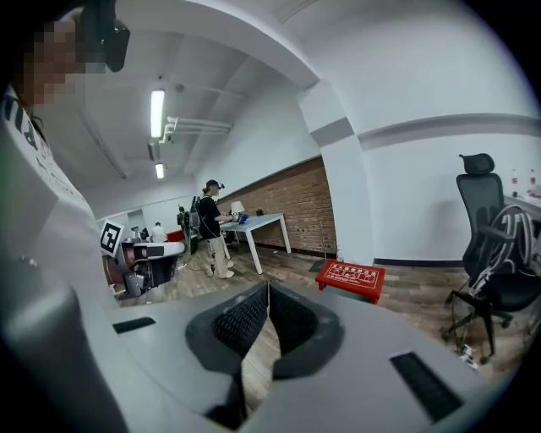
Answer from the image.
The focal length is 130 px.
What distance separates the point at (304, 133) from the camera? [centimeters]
about 139.9 cm

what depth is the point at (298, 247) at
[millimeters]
about 2131 mm

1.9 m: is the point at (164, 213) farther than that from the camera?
yes

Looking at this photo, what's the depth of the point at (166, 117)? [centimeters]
about 153.3 cm

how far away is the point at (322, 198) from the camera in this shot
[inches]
about 64.1 in

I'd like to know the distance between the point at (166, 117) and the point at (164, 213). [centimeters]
about 376.8 cm

